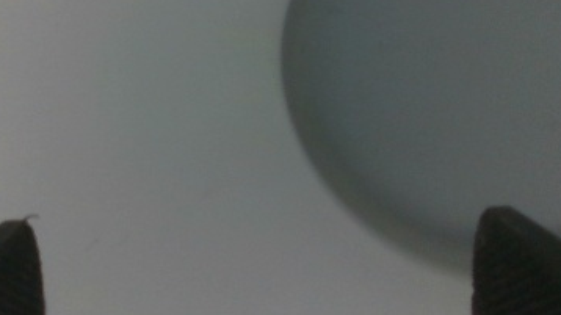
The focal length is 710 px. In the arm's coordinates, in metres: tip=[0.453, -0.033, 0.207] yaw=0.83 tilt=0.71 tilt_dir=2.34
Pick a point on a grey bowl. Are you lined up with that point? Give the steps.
Grey bowl: at (484, 69)
Spot straight below the gripper: (233, 299)
Offset right in the picture ≈ 0.124 m
Offset up in the picture ≈ 0.101 m
Picture right, in the arm's axes = (cos(yaw), sin(yaw)) = (cos(0.83), sin(0.83)) = (0.675, 0.738)
Picture up, in the arm's axes = (-sin(yaw), cos(yaw)) = (-0.738, 0.675)
Move = offset right × picture right + offset up × picture up = 0.124 × (0.675, 0.738) + 0.101 × (-0.738, 0.675) = (0.009, 0.160) m
Target = tip + move = (0.453, -0.033) + (0.009, 0.160) = (0.462, 0.127) m
Distance to move = √(0.009² + 0.160²) = 0.160 m
Lined up (within 0.02 m)? 0.160 ≥ 0.02, so no
